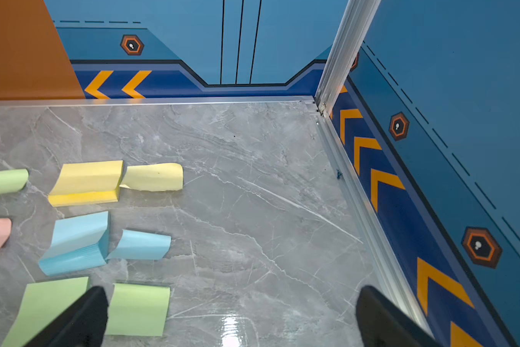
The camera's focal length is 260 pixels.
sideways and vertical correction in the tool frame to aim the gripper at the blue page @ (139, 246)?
left 14.4 cm and down 20.5 cm

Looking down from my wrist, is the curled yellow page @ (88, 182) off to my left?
yes

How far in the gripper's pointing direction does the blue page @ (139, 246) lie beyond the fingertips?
~22.6 cm

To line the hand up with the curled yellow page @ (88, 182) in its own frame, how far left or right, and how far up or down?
left 24.9 cm and down 15.2 cm

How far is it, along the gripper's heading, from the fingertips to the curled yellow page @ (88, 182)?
~30.8 cm

